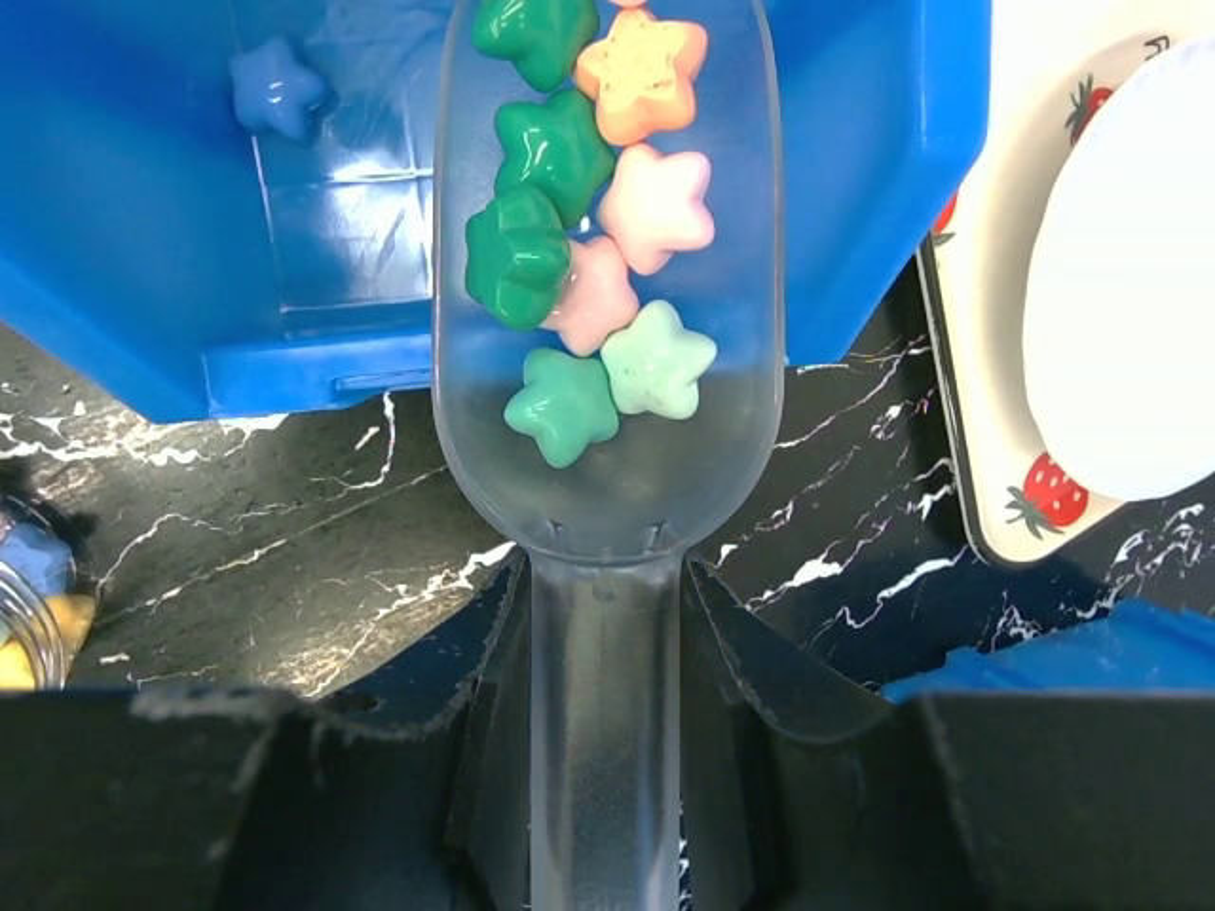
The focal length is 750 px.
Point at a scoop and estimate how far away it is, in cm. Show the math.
Pixel: (604, 526)
Edge pixels: (447, 455), (767, 455)
Apparent span = 767 - 447 = 320 px
Real span ~ 5.2 cm
Depth = focal length * real span / apparent span = 750 * 5.2 / 320 = 12.2 cm
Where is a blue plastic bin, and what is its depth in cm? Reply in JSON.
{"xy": [1145, 650], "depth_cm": 41.5}
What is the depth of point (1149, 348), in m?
0.365
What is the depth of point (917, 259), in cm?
32.0
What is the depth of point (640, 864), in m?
0.118
